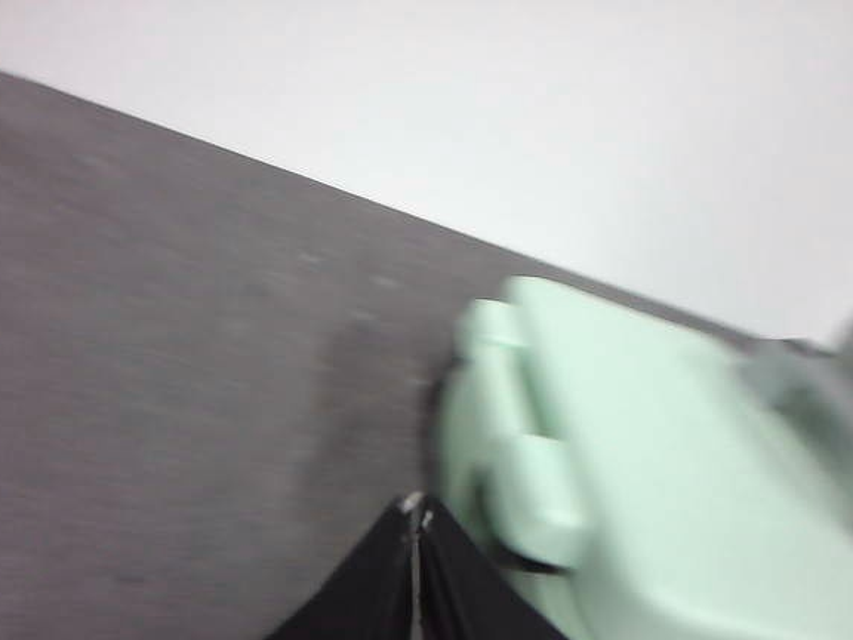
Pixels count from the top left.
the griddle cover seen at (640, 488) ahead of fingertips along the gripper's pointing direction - 11.5 cm
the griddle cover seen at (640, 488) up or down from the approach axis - Down
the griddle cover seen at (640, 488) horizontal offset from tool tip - Right: 8.4 cm
